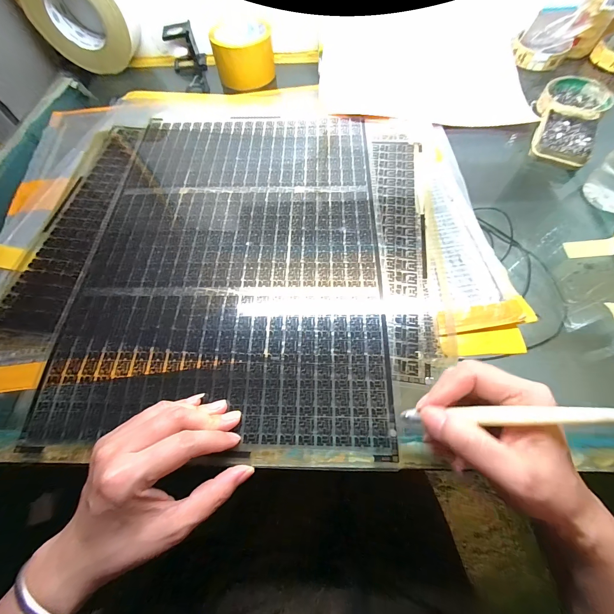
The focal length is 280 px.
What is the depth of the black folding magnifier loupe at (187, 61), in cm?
49.1
